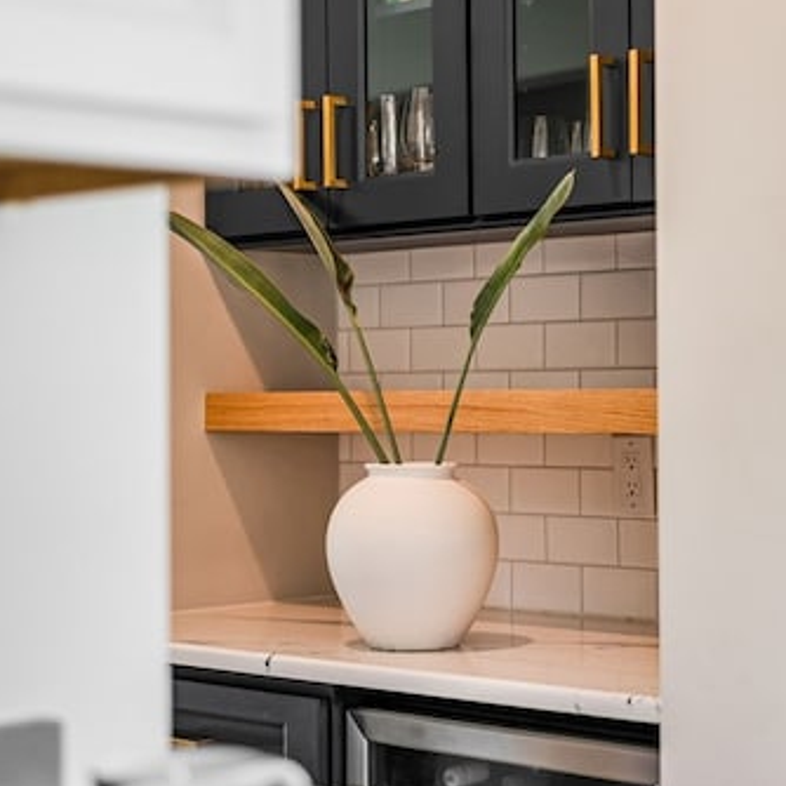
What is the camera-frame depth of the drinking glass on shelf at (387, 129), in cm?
312.5
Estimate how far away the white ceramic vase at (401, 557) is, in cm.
281.4
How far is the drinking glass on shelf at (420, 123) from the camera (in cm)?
307.8
